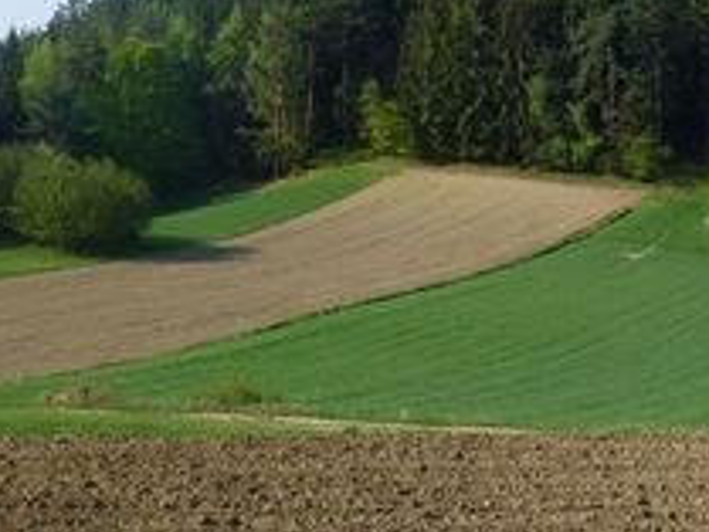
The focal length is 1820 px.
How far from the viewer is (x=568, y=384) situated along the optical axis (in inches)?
2174

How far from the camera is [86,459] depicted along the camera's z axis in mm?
28969

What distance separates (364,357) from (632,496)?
32233 mm

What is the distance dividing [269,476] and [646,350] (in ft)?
117

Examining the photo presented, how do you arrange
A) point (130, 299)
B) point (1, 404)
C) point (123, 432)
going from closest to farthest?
point (123, 432)
point (1, 404)
point (130, 299)

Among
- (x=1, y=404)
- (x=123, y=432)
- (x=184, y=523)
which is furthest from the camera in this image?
(x=1, y=404)

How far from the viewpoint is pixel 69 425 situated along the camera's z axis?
3345 cm

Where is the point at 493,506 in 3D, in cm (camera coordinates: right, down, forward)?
(197, 346, 2664)

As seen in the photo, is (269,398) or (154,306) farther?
(154,306)

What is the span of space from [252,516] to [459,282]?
169 ft

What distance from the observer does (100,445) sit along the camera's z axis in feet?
99.9

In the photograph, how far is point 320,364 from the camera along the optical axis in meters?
58.2

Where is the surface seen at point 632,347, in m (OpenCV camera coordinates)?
(9.33, 2.73, 62.87)

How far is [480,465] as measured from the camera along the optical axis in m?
29.9

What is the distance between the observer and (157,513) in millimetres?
25315

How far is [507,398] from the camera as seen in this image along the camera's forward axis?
5194 centimetres

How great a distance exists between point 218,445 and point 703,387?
27.4 metres

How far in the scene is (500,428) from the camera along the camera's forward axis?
125 ft

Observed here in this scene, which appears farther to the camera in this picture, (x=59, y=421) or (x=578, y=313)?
(x=578, y=313)

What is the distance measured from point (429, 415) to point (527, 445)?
1189cm

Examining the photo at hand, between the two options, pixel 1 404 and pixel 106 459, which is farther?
pixel 1 404

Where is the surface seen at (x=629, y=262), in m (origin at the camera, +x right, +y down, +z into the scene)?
(11.98, -0.17, 81.53)

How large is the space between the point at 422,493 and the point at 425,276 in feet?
166
